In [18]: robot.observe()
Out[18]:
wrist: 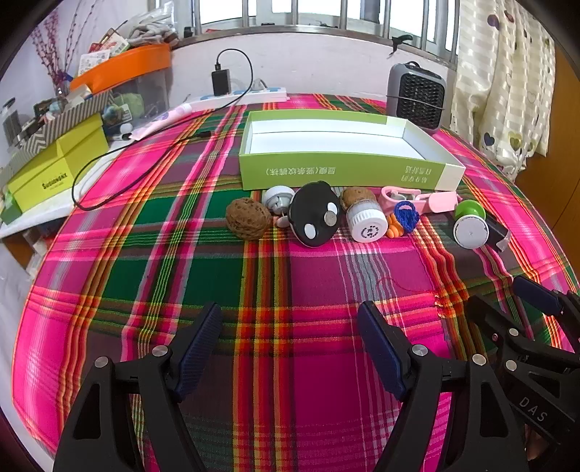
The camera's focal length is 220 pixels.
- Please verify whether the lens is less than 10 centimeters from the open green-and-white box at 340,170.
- nope
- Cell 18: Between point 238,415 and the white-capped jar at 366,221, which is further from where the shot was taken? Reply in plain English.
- Between the white-capped jar at 366,221 and point 238,415, the greater distance from the camera belongs to the white-capped jar at 366,221.
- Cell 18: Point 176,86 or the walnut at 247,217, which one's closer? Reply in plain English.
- Depth-wise, of the walnut at 247,217 and point 176,86, the nearer is the walnut at 247,217.
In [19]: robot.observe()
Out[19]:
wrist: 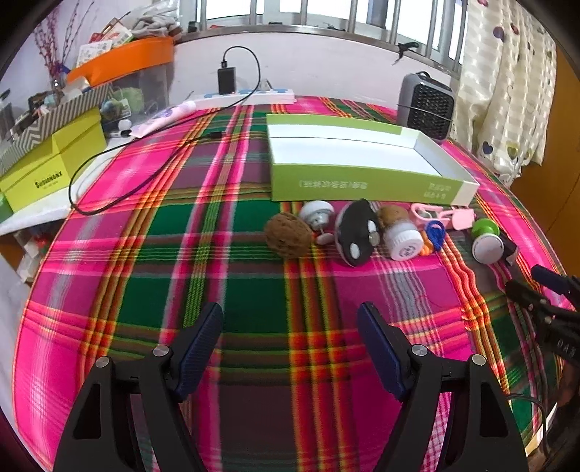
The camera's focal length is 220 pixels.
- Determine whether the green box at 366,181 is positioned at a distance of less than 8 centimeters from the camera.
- nope
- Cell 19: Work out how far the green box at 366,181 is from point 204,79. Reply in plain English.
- Between the green box at 366,181 and point 204,79, the distance is 60 centimeters.
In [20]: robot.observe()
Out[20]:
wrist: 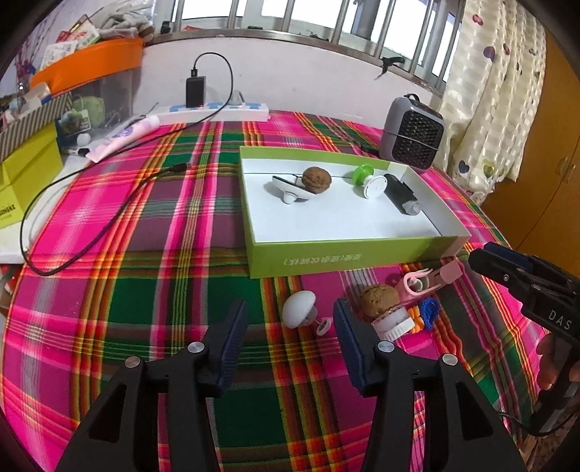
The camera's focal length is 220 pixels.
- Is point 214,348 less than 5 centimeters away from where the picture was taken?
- nope
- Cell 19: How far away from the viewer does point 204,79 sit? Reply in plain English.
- The range from the camera to point 204,79 is 47 centimeters.
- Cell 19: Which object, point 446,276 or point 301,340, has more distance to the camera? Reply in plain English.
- Between point 446,276 and point 301,340, the greater distance from the camera belongs to point 446,276.
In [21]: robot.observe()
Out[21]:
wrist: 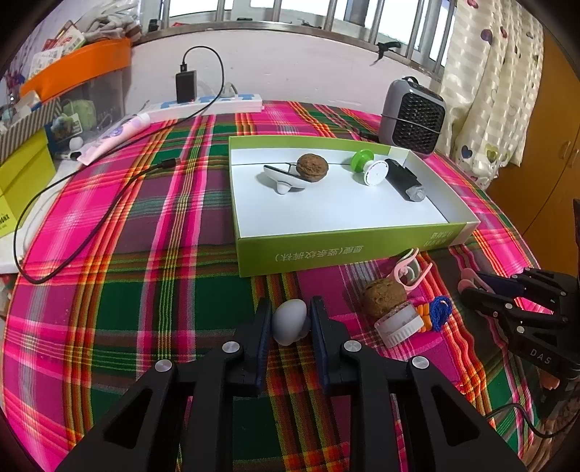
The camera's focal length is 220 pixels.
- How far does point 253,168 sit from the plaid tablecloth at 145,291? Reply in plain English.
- Measured in 3D, the distance from the plaid tablecloth at 145,291 to point 253,168 is 16 centimeters.
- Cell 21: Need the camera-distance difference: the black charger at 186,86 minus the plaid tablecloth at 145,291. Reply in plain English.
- The depth of the black charger at 186,86 minus the depth of the plaid tablecloth at 145,291 comes out to 19 centimeters.
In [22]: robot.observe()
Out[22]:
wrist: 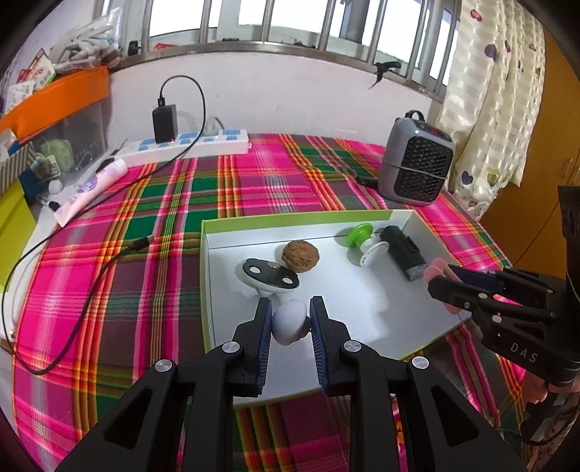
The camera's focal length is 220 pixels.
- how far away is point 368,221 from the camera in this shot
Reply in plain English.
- The z-distance from the camera to point 368,221 is 24 centimeters.
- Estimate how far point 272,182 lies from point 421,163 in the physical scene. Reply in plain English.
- Between point 421,163 and point 272,182, the distance is 22 centimeters.
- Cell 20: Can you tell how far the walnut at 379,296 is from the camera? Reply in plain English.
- The distance between the lens and the walnut at 379,296 is 13 centimeters.
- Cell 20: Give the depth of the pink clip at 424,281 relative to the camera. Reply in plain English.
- The estimated depth of the pink clip at 424,281 from the camera is 17 centimeters.
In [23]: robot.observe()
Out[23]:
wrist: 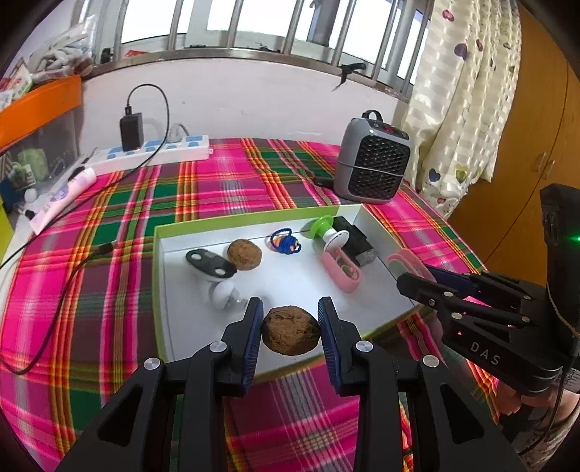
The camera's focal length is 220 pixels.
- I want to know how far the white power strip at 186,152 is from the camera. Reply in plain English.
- The estimated depth of the white power strip at 186,152 from the camera is 34 centimeters.
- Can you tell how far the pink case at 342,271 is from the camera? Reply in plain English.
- Relative to the camera, the pink case at 342,271 sits at a depth of 21 centimeters.
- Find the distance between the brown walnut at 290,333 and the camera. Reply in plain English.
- The brown walnut at 290,333 sits 10 centimeters from the camera.
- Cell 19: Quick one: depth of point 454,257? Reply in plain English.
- Point 454,257 lies at roughly 16 centimeters from the camera.
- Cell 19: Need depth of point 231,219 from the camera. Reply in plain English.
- Point 231,219 appears at a camera distance of 17 centimeters.
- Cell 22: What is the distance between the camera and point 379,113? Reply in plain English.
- From where the picture was taken, point 379,113 is about 51 centimeters away.
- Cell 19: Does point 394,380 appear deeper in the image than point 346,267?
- nope
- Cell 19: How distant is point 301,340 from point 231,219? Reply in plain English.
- The distance from point 231,219 to point 301,340 is 11 centimeters.
